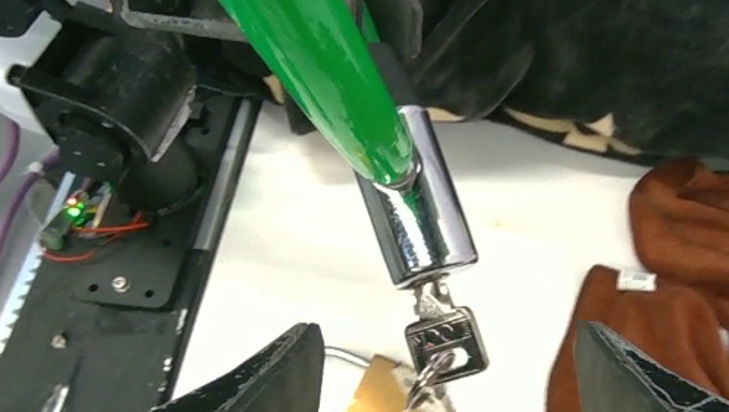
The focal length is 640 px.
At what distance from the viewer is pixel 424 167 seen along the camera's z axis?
145 millimetres

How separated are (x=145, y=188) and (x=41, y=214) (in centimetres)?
10.7

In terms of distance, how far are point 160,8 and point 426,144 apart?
0.096 metres

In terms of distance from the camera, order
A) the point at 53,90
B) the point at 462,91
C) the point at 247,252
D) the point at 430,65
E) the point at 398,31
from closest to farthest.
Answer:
the point at 398,31
the point at 53,90
the point at 430,65
the point at 462,91
the point at 247,252

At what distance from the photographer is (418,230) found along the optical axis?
0.141m

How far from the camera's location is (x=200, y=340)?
17.55 inches

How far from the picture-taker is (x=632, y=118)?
1.413 ft

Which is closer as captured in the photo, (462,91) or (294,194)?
(462,91)

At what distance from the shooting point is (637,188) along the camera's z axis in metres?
0.457

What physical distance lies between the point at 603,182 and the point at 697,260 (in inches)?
3.80

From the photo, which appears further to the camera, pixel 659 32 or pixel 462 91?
pixel 462 91

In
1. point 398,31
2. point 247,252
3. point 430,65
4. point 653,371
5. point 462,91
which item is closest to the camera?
point 653,371

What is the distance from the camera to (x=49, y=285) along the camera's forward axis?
1.560ft

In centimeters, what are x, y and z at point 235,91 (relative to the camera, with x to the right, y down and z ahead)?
(-9.9, -8.9, 53.1)

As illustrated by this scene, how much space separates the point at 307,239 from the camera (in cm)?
47.8

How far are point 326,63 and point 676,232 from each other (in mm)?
419

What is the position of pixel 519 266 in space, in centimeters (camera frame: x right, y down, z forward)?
(11.3, 4.3, 44.5)

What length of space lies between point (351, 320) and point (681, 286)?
0.736ft

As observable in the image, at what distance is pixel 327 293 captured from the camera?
453mm

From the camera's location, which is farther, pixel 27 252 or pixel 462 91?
pixel 27 252

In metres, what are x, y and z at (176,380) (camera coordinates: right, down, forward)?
(-0.123, 0.117, 0.434)

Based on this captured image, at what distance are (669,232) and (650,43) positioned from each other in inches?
5.32

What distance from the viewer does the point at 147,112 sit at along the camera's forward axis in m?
0.392
